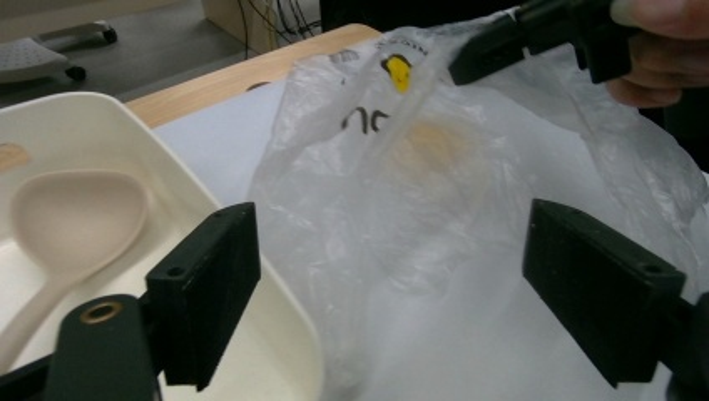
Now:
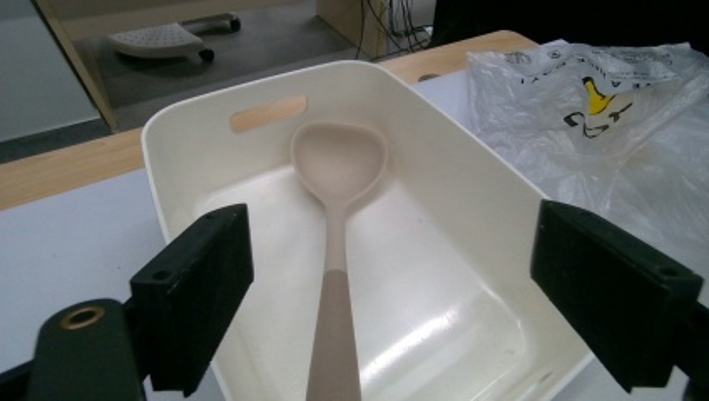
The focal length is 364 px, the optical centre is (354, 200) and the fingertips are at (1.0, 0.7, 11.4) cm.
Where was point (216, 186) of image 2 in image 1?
out of view
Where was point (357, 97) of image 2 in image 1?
[101, 135]
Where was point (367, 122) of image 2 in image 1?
[123, 163]
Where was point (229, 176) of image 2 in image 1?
out of view
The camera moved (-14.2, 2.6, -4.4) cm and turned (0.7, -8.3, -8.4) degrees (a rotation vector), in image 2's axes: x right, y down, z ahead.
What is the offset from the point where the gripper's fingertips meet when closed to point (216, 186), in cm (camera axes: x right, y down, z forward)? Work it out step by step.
Same point in image 1: out of view, so can't triangulate
Depth ≈ 32.4 cm
Right of the camera = (x - centre x) · depth / focal length = (216 - 354) · 32.4 / 364 = -12.3 cm
Down from the camera = (y - centre y) · depth / focal length = (186 - 200) · 32.4 / 364 = -1.2 cm
Offset = (right, down, depth) - fingertips = (-12.3, -1.2, 32.4) - (1.0, 0.7, 11.4) = (-13.3, -1.9, 21.0) cm
Would the fingertips close on that exact spot? no
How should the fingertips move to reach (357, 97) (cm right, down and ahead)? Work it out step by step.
Same point in image 1: (101, 135)
Lens distortion: small
Corrected for the turn = (101, 135) rotated by (-0.7, 8.3, 8.4) degrees = (183, 115)
Disparity in x = 183 - 357 = -174 px
Pixels from centre = 183 - 354 = -171 px
Depth = (focal length · move right - pixels from centre · move ahead) / disparity = (364 · (-14.2) - (-171) · (-4.4)) / (-174) = (-5168.8 - 752.4) / (-174) = -5921.2 / (-174) = 34.0 cm
Right of the camera = (x - centre x) · depth / focal length = (357 - 354) · 34.0 / 364 = 0.3 cm
Down from the camera = (y - centre y) · depth / focal length = (97 - 200) · 34.0 / 364 = -9.6 cm
Offset = (right, down, depth) - fingertips = (0.3, -9.6, 34.0) - (1.0, 0.7, 11.4) = (-0.7, -10.3, 22.6) cm
Would the fingertips close on that exact spot? no
